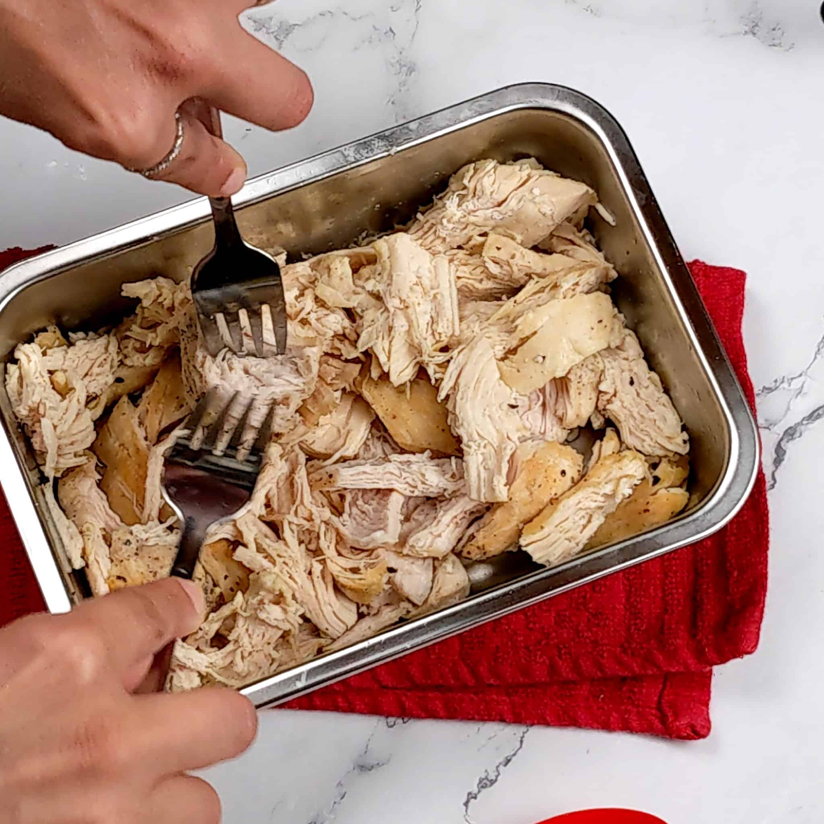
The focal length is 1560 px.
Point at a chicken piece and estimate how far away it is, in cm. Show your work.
Pixel: (501, 205)
Endpoints: (412, 223), (590, 189)
Apparent size = sqrt((590 - 412)**2 + (223 - 189)**2) = 181 px
Actual size ~ 6.0 cm
Distance = focal length * actual size / apparent size = 1560 * 6.0 / 181 = 51.7 cm
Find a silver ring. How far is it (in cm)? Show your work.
Pixel: (168, 157)
Endpoints: (147, 176), (182, 120)
Apparent size = sqrt((182 - 147)**2 + (176 - 120)**2) = 66 px
Actual size ~ 1.7 cm
Distance = focal length * actual size / apparent size = 1560 * 1.7 / 66 = 40.2 cm
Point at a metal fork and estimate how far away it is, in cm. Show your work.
Pixel: (235, 279)
Endpoints: (201, 100), (258, 355)
Apparent size = sqrt((258 - 201)**2 + (355 - 100)**2) = 261 px
Actual size ~ 8.1 cm
Distance = focal length * actual size / apparent size = 1560 * 8.1 / 261 = 48.4 cm
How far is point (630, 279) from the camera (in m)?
0.520
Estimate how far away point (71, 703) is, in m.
0.361
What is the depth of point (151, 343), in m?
0.509
